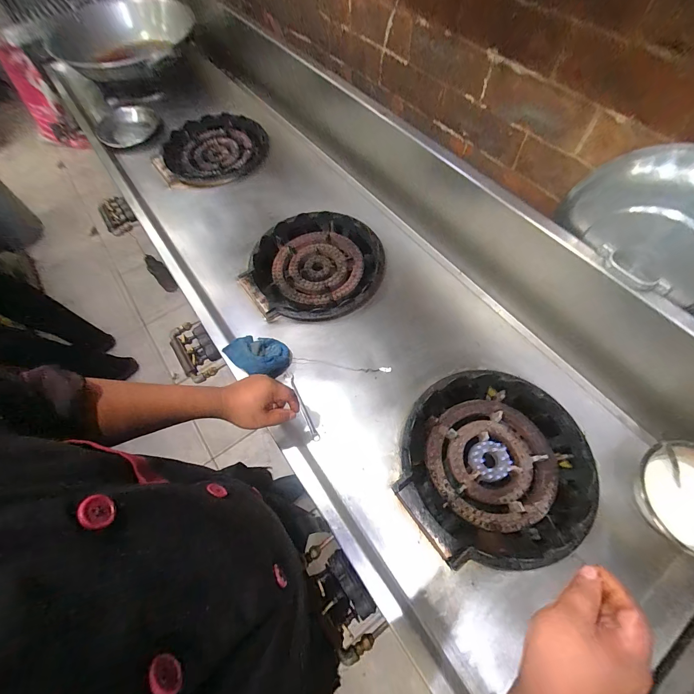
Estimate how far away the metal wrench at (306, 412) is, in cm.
66.1
